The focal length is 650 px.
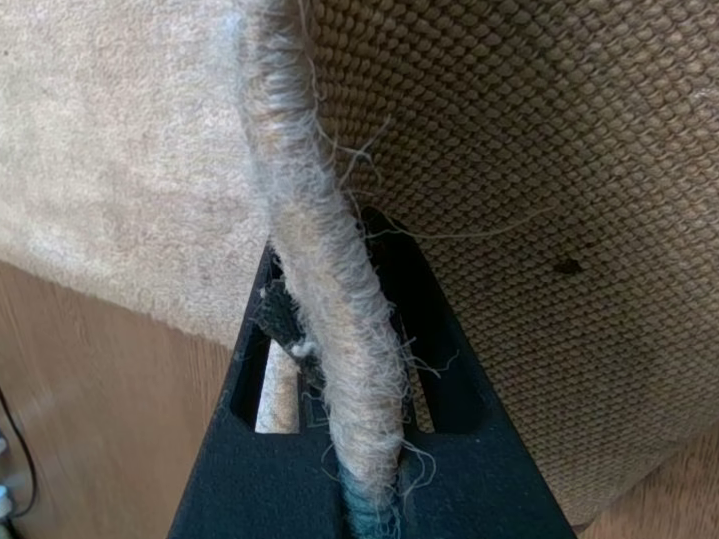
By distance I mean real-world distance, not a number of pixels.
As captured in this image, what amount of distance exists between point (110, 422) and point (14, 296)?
179 millimetres

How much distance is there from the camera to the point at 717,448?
299mm

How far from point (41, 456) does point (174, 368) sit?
439mm

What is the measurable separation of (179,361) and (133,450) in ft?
0.59

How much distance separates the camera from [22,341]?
700mm

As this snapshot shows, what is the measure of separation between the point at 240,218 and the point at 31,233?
0.950 ft

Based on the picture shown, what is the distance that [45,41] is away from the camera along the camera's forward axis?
433 mm

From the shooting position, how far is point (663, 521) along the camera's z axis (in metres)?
0.33

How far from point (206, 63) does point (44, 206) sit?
26.2 centimetres

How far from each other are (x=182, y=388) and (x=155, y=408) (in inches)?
2.38

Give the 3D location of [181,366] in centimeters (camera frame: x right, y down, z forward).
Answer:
(-14.4, 7.9, 50.8)

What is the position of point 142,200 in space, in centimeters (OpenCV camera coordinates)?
(-15.3, -4.8, 43.9)

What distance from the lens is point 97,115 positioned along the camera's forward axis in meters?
0.43

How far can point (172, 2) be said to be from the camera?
13.72 inches

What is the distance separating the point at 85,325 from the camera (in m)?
0.59

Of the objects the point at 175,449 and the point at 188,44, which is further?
the point at 175,449

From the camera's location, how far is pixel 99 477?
0.71 m

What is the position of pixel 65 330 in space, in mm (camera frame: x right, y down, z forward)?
(-296, 62, 619)

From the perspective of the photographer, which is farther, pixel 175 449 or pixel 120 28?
pixel 175 449

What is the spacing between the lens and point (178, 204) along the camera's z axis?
1.368 ft
